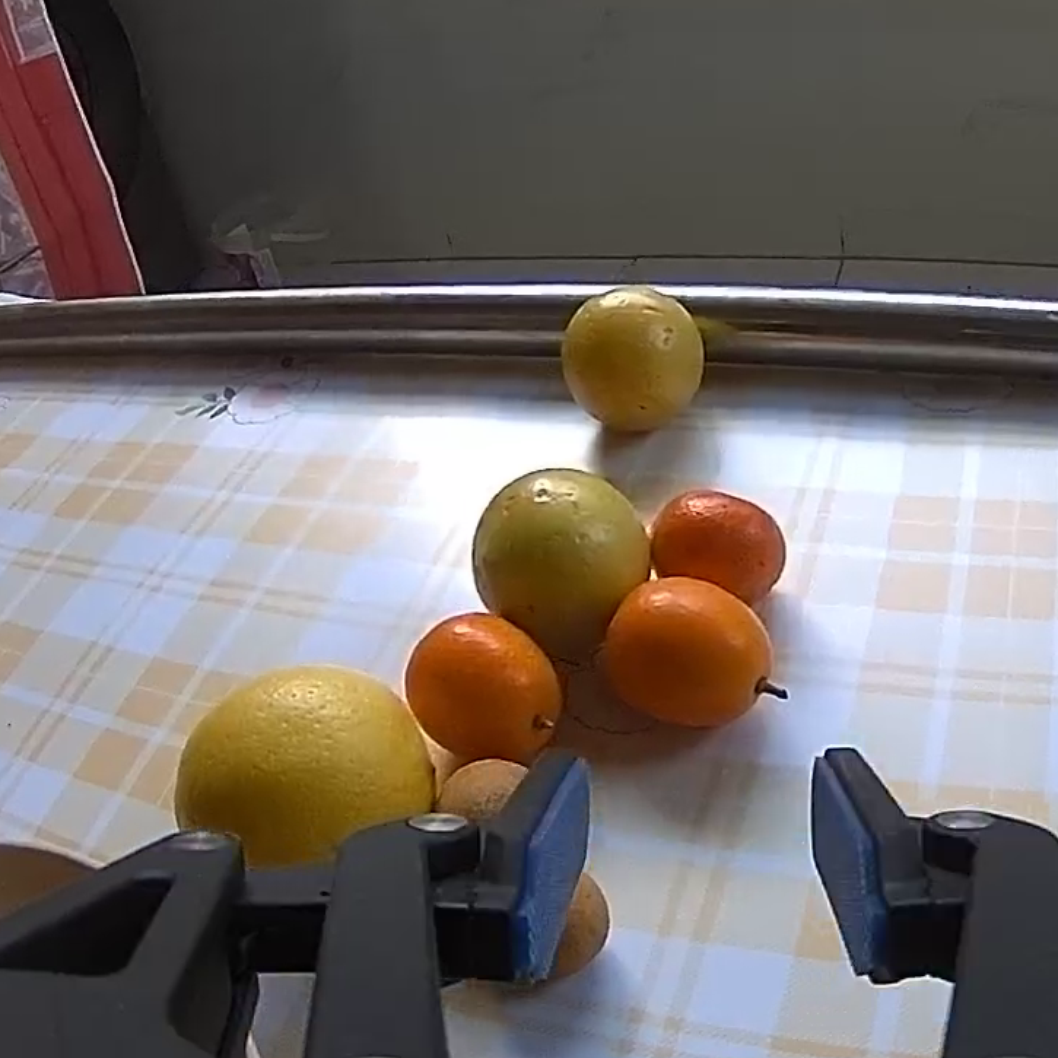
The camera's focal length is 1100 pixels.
[request] Would the yellow fruit located at (629, 348) be too wide for fingers opened to 20 mm?
[reply] yes
[request] With the yellow fruit located at (629, 348) as reference, answer right or left: where is the yellow-green fruit located at (305, 756) in the image?
[reply] left
[request] quick depth q: does the yellow-green fruit located at (305, 756) need to go farther from the cam or closer to the cam to get to the yellow fruit located at (629, 348)?
[reply] farther
[request] To drag the yellow-green fruit located at (305, 756) across to the yellow fruit located at (629, 348), does it go up or down in the image?
[reply] up
